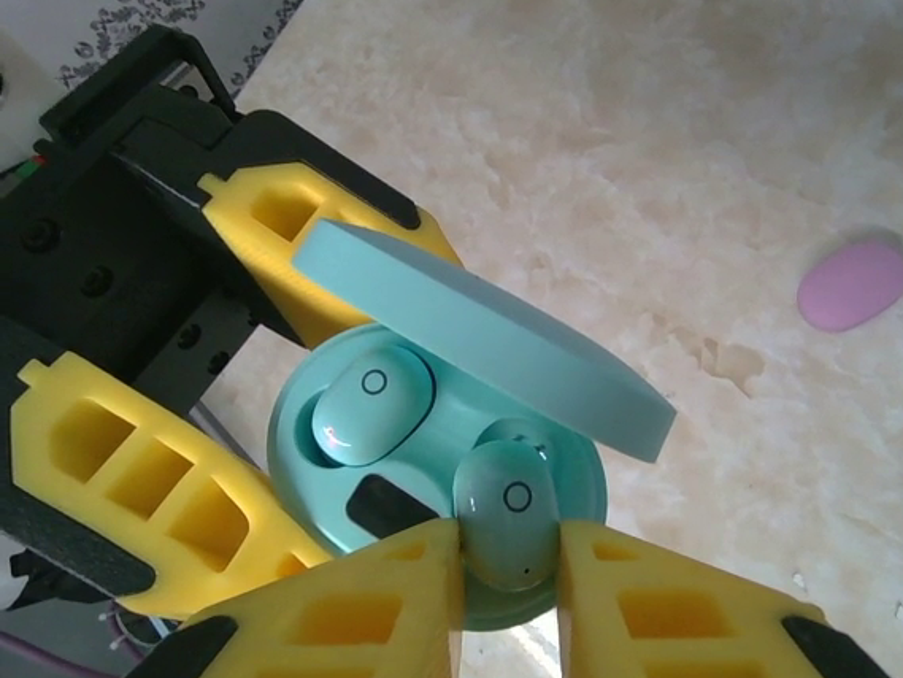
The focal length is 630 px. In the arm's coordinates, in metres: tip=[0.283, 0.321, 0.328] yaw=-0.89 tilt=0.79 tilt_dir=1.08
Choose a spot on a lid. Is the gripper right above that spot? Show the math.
Lid: at (464, 319)
Going straight down, the gripper lands at: (512, 550)
Offset right in the image: about 0.002 m
Offset up in the image: about 0.029 m
Image right, in the arm's axes = (cos(yaw), sin(yaw)) = (cos(-0.89), sin(-0.89)) = (0.629, -0.777)
Image up, in the arm's axes = (-sin(yaw), cos(yaw)) = (0.777, 0.629)
Move = offset right * image right + offset up * image up = 0.002 * (0.629, -0.777) + 0.029 * (0.777, 0.629) = (0.024, 0.017) m
New position = tip + move = (0.283, 0.321) + (0.024, 0.017) = (0.307, 0.338) m
Length of the move = sqrt(0.024^2 + 0.017^2) = 0.029 m
Lined up (within 0.02 m)? 0.029 >= 0.02, so no
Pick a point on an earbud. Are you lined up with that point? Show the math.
Earbud: at (378, 399)
Going straight down, the gripper lands at: (512, 550)
Offset right in the image: about -0.020 m
Offset up in the image: about 0.023 m
Image right, in the arm's axes = (cos(yaw), sin(yaw)) = (cos(-0.89), sin(-0.89)) = (0.629, -0.777)
Image up, in the arm's axes = (-sin(yaw), cos(yaw)) = (0.777, 0.629)
Move = offset right * image right + offset up * image up = -0.020 * (0.629, -0.777) + 0.023 * (0.777, 0.629) = (0.005, 0.030) m
New position = tip + move = (0.283, 0.321) + (0.005, 0.030) = (0.288, 0.351) m
Length of the move = sqrt(0.005^2 + 0.030^2) = 0.030 m
Lined up (within 0.02 m)? 0.030 >= 0.02, so no
